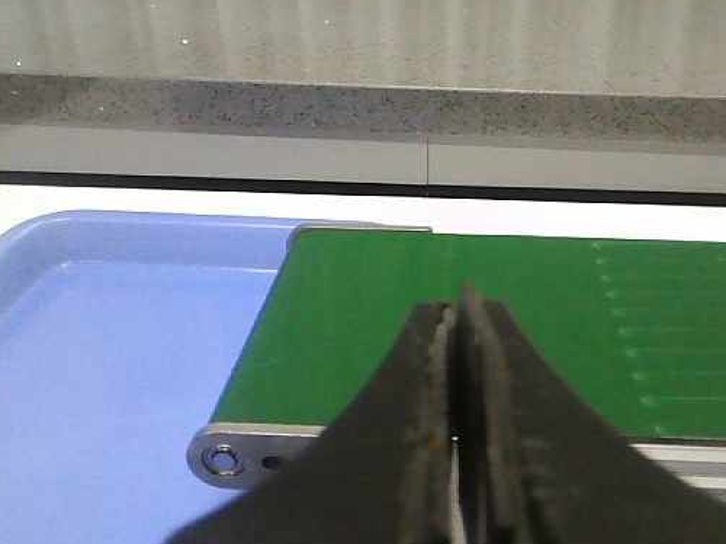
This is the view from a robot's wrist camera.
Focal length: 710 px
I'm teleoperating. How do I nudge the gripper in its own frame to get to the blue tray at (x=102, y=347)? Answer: 19.0 cm left, 15.0 cm down, 24.9 cm forward
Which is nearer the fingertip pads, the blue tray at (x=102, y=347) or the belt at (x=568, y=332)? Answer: The belt
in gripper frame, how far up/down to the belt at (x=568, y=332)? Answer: 10.1 cm down
